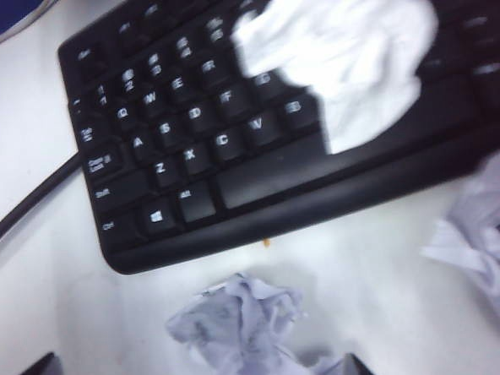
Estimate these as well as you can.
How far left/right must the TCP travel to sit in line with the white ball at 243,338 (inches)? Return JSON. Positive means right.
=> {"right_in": 0.5}
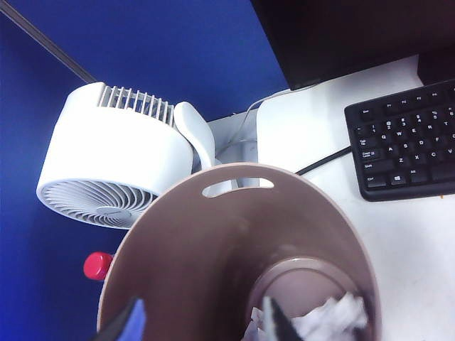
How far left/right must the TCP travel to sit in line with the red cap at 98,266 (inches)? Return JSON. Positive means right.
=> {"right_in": -6.1}
